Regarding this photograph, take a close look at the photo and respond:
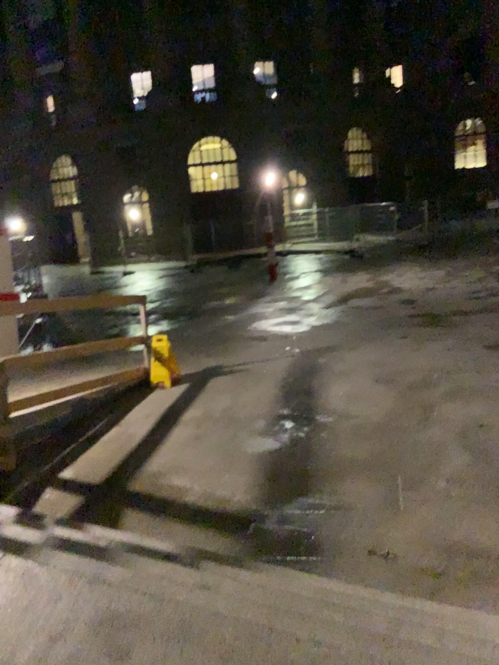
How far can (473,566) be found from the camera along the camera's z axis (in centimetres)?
320

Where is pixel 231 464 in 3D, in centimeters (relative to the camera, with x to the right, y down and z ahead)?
(-14, 118, 470)

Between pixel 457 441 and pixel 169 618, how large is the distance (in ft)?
11.7

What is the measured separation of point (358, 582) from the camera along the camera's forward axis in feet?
10.2

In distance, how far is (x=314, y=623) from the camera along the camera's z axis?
6.29 ft

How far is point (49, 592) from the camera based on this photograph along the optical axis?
2.06m

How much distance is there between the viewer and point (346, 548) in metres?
3.46

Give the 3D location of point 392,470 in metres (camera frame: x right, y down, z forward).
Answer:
(1.14, 1.14, 4.39)

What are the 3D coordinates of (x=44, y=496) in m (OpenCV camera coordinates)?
(-1.62, 1.36, 4.42)

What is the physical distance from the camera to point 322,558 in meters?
3.34

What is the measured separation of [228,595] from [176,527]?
5.28 ft

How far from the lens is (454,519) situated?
12.0ft

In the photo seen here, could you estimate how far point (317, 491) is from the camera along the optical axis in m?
4.19

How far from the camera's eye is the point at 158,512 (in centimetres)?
407
